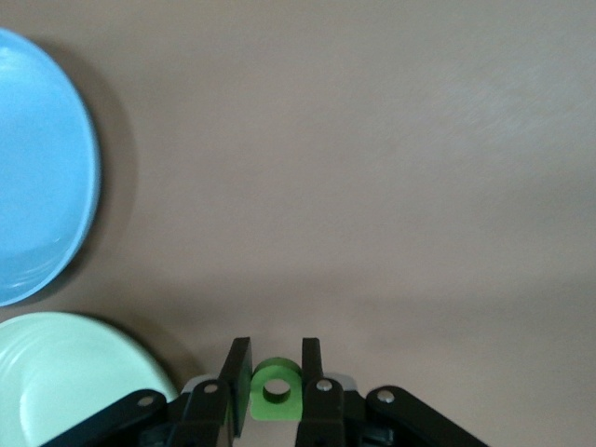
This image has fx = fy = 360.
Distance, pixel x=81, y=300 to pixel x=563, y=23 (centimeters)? 37.6 cm.
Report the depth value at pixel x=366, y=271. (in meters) 0.238 m.
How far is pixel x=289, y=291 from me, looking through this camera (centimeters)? 24.7 cm.
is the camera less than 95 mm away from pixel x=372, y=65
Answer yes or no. No.
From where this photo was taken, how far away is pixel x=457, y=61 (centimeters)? 22.2 cm.
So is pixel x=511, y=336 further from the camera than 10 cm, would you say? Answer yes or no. Yes.
